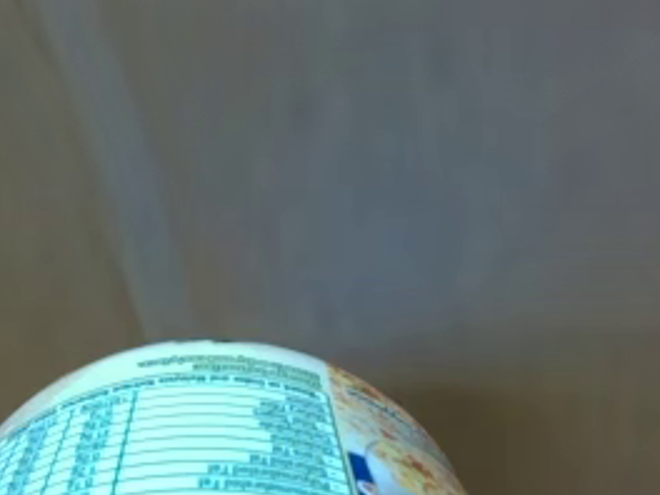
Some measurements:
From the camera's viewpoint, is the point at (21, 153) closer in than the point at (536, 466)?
yep

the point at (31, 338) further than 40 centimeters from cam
nope

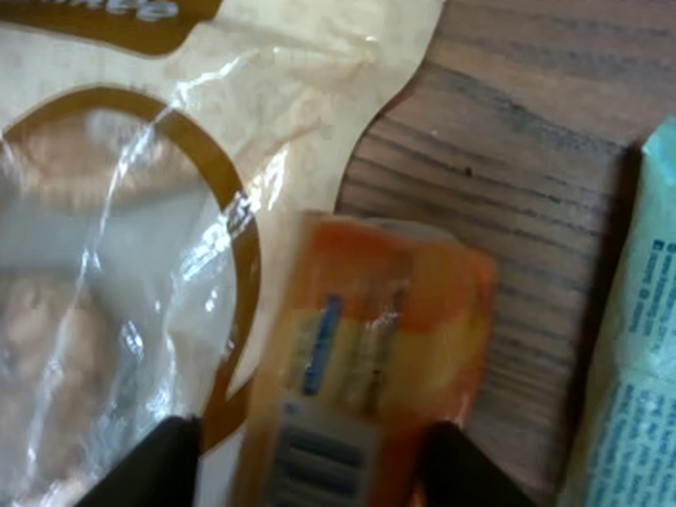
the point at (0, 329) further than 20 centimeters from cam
nope

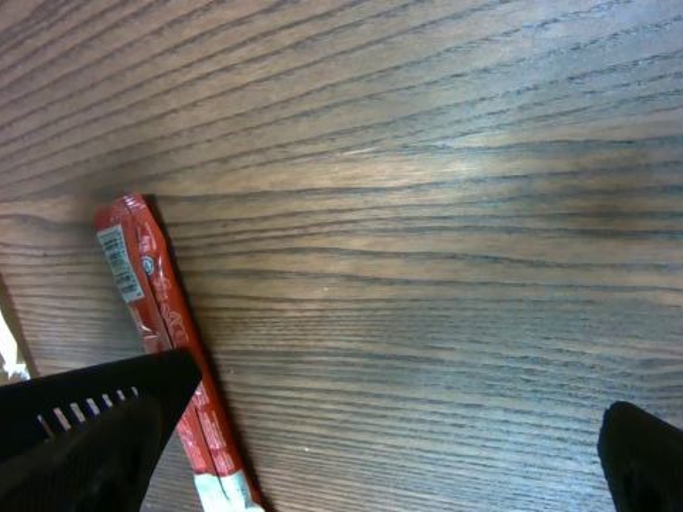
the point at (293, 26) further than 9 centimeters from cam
yep

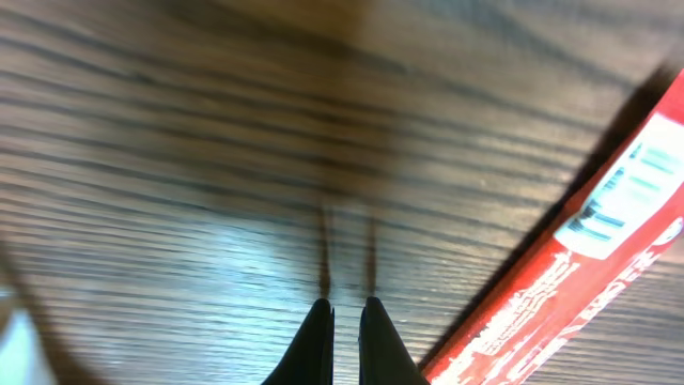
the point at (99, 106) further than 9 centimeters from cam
nope

